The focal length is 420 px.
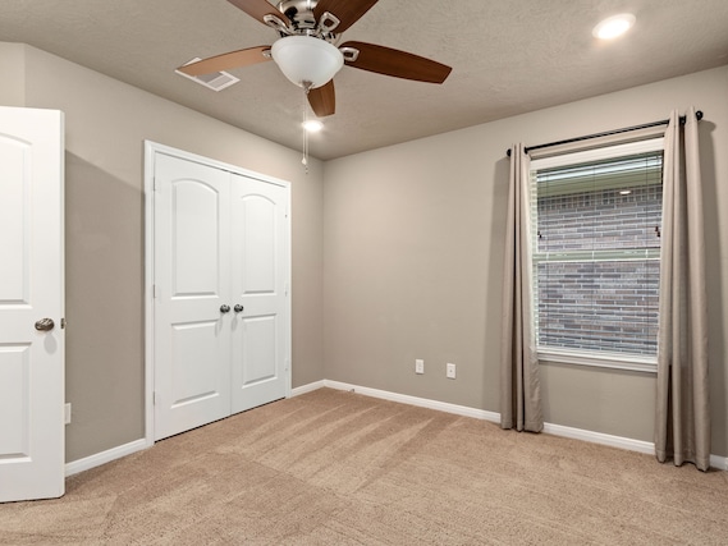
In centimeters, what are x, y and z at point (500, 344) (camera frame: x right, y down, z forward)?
(112, 59, 343)

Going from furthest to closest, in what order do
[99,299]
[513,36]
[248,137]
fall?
[248,137]
[99,299]
[513,36]

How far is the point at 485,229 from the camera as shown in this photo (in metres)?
3.59

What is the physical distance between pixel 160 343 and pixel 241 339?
76cm

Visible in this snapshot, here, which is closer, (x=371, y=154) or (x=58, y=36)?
(x=58, y=36)

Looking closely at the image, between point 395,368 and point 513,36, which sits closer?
point 513,36

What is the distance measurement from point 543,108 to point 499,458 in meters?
2.61

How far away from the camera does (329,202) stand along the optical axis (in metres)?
4.63

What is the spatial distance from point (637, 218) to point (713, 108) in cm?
78

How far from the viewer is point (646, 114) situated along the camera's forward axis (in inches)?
113

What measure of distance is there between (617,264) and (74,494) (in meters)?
3.71

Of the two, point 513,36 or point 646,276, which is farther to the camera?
point 646,276

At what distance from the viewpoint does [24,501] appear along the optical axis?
7.31 ft

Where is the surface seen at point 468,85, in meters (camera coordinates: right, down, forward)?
(0.72, -1.29, 2.89)

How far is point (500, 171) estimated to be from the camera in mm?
3503

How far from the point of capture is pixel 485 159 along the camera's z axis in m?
3.58

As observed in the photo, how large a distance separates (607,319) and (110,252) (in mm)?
3493

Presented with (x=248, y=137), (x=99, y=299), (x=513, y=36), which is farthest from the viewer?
(x=248, y=137)

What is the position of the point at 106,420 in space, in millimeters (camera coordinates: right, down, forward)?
(-1682, 964, 2762)

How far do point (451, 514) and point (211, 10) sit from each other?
2.81 meters

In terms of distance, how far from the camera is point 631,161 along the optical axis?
9.69ft

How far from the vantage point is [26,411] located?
7.39ft

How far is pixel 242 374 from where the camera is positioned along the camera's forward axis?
3.72 metres
